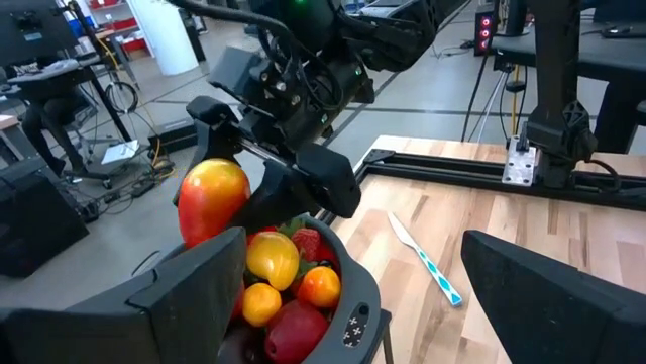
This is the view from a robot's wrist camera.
[request] Forward distance along the tool axis, fingertips to the heaped fruit?
[reply] around 4.7 inches
[request] If the end effector should aim straight at the heaped fruit, what in-plane move is needed?
[reply] left: 1.6 inches; down: 4.0 inches
[request] What is the Euclidean distance from the gripper fingertips to the yellow-red mango?
[reply] around 6.4 inches
